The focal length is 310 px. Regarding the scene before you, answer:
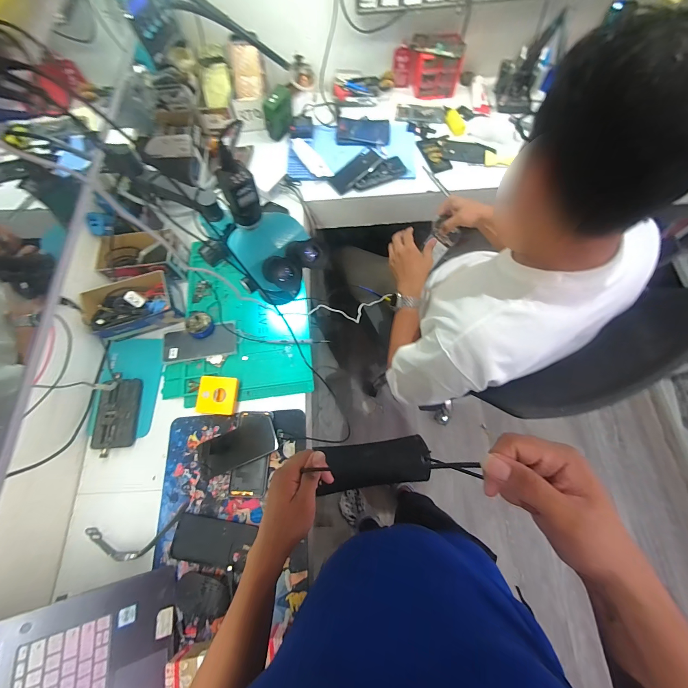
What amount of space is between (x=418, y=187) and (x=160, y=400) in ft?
2.855

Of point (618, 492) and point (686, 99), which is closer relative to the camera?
point (686, 99)

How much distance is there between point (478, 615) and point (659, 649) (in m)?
0.142

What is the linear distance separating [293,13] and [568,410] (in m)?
1.170

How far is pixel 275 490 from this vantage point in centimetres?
40.1

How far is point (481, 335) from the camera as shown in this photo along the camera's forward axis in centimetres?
47.8

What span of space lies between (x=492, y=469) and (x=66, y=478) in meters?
0.781

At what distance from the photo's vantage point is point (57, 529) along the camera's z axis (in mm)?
606

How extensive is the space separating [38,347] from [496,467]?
678mm

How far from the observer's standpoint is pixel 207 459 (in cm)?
109.8

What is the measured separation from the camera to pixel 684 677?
8.92 inches

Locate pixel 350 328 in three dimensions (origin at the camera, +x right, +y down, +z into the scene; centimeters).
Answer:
(3.1, -7.0, 141.0)

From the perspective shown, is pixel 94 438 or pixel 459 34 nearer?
pixel 94 438

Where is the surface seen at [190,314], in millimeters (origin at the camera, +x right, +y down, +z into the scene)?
(-372, -71, 746)

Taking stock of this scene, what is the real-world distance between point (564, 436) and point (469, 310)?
124.1 centimetres

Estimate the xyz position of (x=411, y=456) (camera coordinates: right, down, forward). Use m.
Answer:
(0.124, 0.206, 0.564)

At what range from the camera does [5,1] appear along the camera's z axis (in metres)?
0.308

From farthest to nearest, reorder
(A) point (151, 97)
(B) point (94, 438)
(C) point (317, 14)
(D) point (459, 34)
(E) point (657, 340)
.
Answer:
(D) point (459, 34) → (C) point (317, 14) → (B) point (94, 438) → (A) point (151, 97) → (E) point (657, 340)

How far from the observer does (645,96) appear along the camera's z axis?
293 mm

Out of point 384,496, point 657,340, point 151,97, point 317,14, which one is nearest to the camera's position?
point 657,340

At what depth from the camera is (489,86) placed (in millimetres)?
986

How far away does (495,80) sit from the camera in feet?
3.226

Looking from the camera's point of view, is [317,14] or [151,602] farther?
[317,14]
